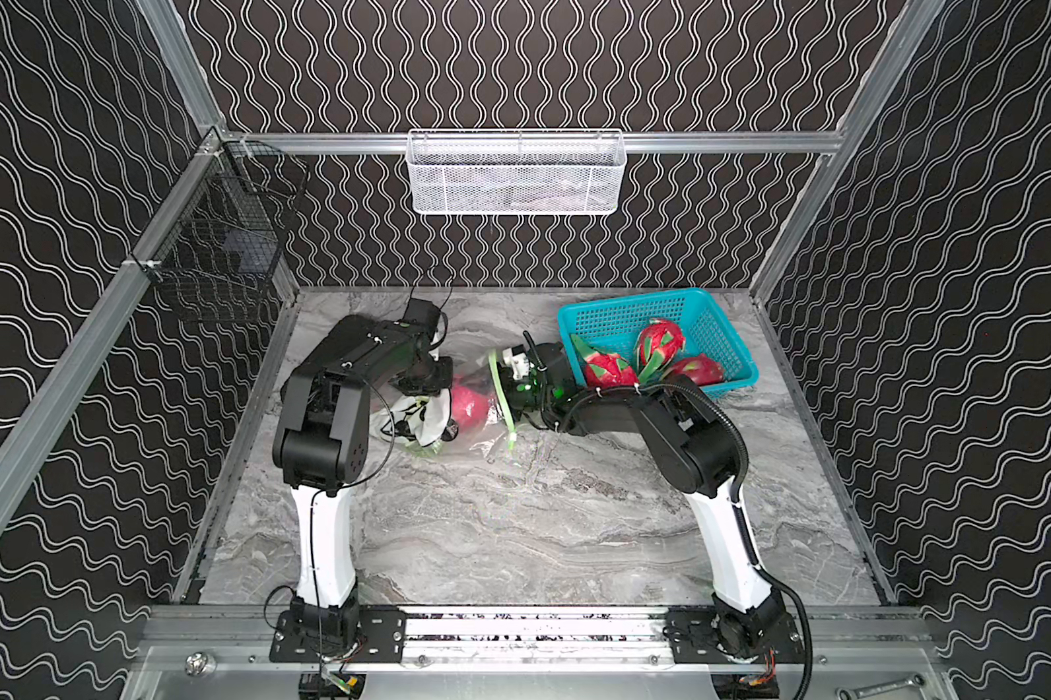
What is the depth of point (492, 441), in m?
0.879
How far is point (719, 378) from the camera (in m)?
0.987
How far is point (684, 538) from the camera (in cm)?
85.7
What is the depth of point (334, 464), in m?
0.553
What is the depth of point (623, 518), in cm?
88.1
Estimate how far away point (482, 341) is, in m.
1.137
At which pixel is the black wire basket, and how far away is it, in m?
(228, 239), 0.927 m
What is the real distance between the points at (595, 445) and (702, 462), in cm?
39.3
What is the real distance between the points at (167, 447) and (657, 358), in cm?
91.2
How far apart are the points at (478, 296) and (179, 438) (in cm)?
68.6
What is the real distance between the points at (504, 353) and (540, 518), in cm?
32.3
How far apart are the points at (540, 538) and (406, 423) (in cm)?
32.6
